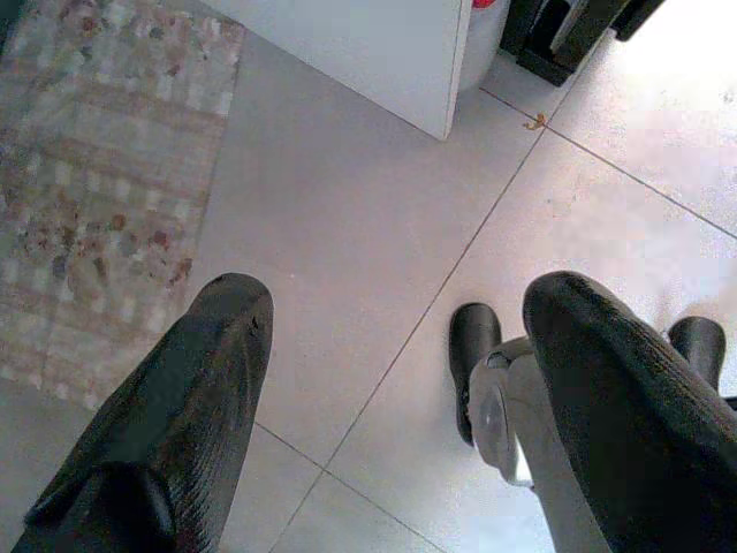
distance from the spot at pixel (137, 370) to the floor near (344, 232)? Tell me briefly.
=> approx 592 mm
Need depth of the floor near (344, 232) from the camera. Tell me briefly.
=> Maybe 654 mm.
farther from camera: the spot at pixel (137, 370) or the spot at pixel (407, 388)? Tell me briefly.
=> Looks like the spot at pixel (407, 388).
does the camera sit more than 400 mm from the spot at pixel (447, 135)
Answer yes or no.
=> Yes.
